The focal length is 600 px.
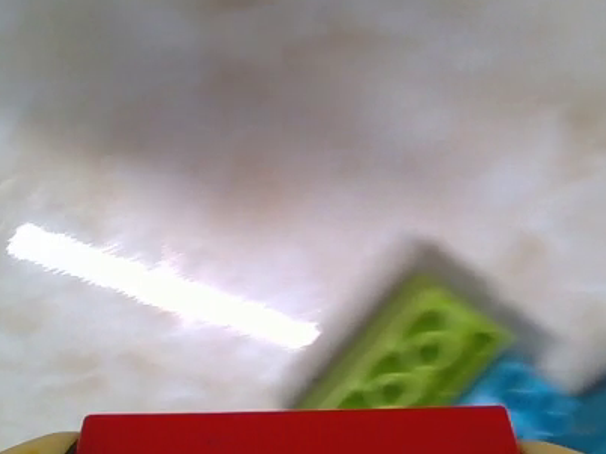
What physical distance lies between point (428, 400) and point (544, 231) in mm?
59

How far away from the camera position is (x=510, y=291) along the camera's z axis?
0.578 feet

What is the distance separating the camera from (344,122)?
14.6 cm

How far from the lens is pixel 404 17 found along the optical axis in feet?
0.453

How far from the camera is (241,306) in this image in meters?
0.162

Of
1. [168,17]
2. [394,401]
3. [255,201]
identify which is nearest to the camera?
[168,17]

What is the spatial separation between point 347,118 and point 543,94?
0.051 metres

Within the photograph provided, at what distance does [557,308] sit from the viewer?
0.182m

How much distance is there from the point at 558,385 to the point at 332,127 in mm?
121

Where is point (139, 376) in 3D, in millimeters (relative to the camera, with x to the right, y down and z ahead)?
(-46, 42, 165)

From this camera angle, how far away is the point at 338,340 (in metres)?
0.172

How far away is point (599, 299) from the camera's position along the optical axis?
7.24 inches

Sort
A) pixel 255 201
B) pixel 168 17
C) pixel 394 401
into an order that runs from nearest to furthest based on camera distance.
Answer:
pixel 168 17 < pixel 255 201 < pixel 394 401

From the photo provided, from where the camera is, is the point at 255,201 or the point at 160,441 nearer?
the point at 160,441

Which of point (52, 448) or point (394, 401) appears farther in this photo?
point (394, 401)

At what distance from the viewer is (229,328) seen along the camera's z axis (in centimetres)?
16.4

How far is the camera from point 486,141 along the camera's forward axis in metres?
0.155

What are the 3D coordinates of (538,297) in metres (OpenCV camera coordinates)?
(0.072, 0.022, 0.179)

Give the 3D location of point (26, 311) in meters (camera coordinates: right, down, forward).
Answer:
(-0.071, 0.022, 0.150)

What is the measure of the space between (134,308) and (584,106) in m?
0.129

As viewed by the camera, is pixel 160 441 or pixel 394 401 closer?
pixel 160 441

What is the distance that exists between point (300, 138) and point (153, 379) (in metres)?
0.080

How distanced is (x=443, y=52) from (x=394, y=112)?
0.059ft
